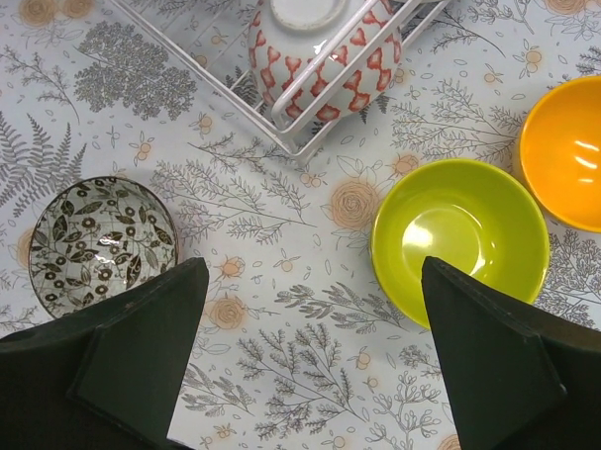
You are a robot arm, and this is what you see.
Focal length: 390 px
Q: If the orange bowl at 577,134 were slid sideways to the farther side edge of the photo, which edge would it reach, right or left?
A: Left.
Q: Is the claim 'the orange bowl at 577,134 is not on the left side of the photo' correct?
A: Yes.
Q: Suppose the image is mirrored so that its top and bottom trade places. Is the lime-yellow bowl at 460,212 then on the left or right side?
A: Right.
